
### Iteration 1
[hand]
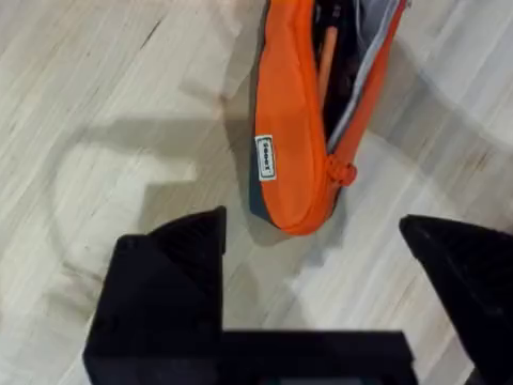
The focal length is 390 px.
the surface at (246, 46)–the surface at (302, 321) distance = 10.4 inches
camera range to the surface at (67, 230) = 13.0 inches
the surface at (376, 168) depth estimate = 15.4 inches

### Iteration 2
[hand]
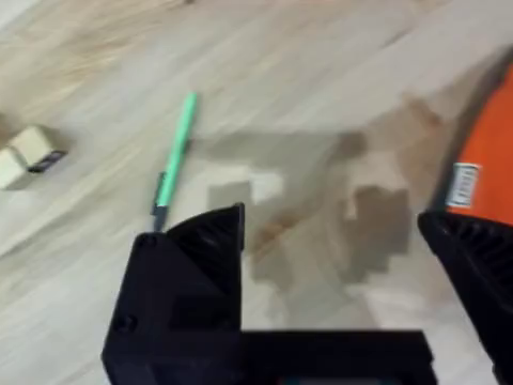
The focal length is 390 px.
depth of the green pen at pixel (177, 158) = 14.5 inches
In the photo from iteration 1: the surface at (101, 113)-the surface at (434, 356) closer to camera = the surface at (101, 113)

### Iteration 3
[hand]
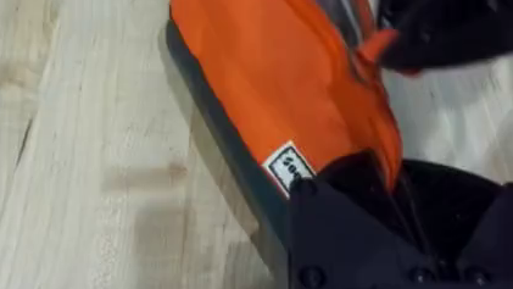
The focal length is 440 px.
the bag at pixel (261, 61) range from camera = 8.4 inches
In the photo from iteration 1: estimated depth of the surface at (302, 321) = 14.9 inches
